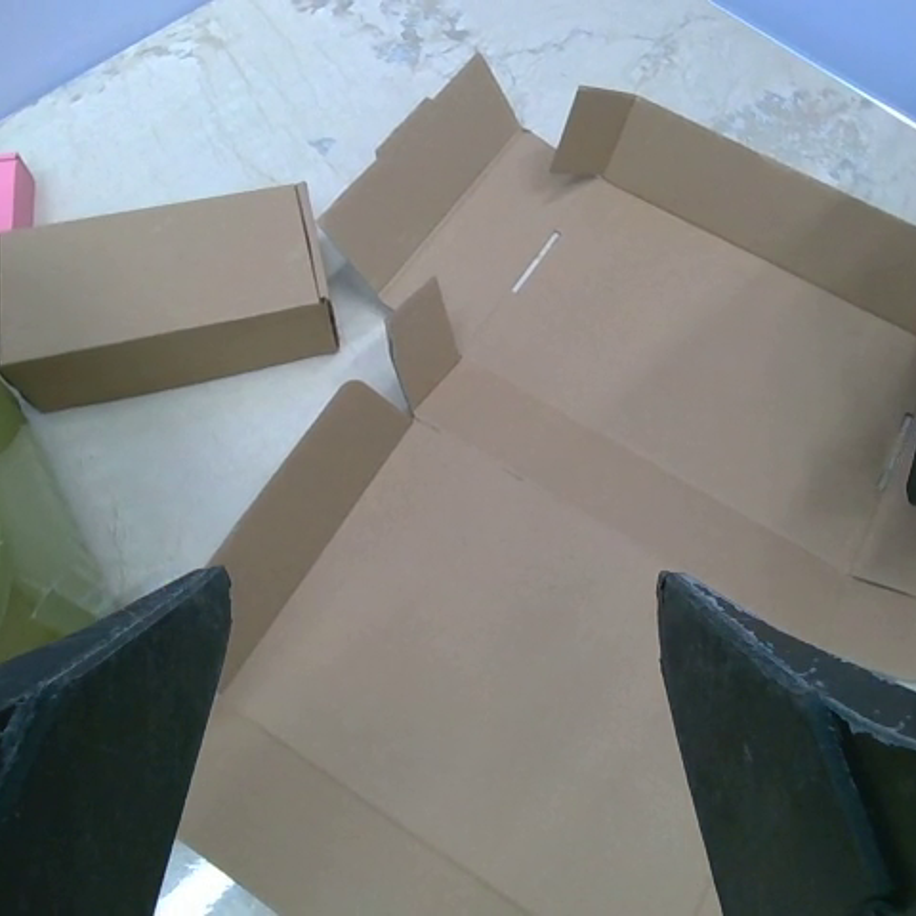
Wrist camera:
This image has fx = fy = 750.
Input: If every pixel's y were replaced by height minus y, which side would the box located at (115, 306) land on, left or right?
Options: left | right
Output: left
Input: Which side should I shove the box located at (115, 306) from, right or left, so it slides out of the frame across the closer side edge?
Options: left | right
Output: right
